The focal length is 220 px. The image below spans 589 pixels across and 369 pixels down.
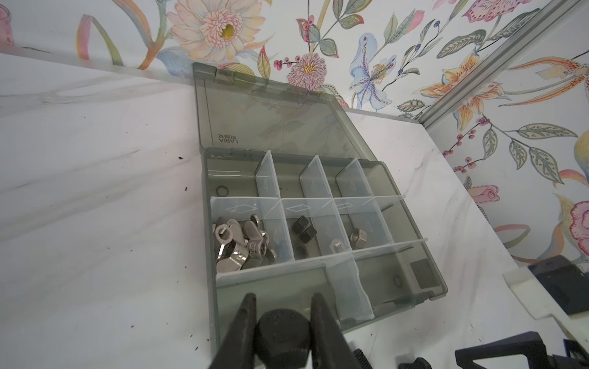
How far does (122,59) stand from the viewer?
0.319 meters

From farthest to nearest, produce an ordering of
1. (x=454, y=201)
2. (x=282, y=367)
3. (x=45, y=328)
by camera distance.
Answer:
1. (x=454, y=201)
2. (x=45, y=328)
3. (x=282, y=367)

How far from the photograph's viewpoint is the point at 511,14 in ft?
1.665

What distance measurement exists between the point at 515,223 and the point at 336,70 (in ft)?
1.851

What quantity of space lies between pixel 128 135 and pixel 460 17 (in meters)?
0.652

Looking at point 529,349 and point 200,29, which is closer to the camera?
point 529,349

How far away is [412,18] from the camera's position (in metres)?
0.443

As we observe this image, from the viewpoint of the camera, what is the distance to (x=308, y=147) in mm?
390

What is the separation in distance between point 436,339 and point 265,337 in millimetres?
350

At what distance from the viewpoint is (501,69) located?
0.580 metres

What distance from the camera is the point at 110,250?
19.8 cm

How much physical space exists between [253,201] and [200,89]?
0.707 ft

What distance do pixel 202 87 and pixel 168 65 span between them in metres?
0.071

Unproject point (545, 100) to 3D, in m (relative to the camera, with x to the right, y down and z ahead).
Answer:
(0.566, -0.176, 0.522)

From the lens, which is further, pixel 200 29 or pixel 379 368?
pixel 200 29

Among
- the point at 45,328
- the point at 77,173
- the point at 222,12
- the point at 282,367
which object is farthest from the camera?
the point at 222,12

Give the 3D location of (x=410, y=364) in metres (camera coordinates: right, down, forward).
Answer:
(0.136, 0.197, 0.270)

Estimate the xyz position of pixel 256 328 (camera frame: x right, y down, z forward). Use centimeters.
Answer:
(-1.4, 4.9, 8.1)

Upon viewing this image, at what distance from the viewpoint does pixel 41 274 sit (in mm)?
170

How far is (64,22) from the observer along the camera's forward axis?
0.265m

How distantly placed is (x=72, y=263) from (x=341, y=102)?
54.7cm

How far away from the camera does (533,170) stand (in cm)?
54.2
